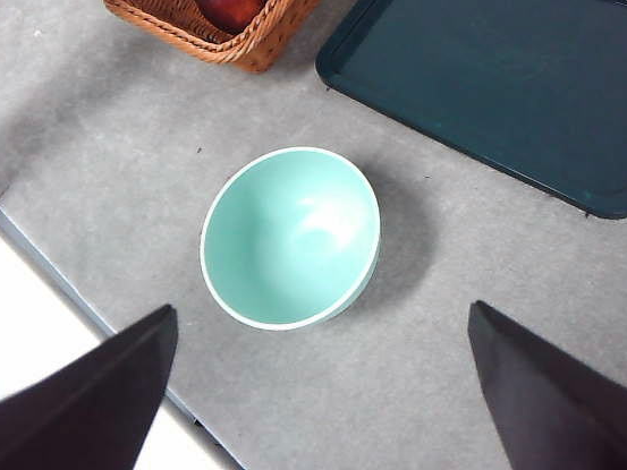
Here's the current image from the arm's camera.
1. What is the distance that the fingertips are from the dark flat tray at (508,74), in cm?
30.9
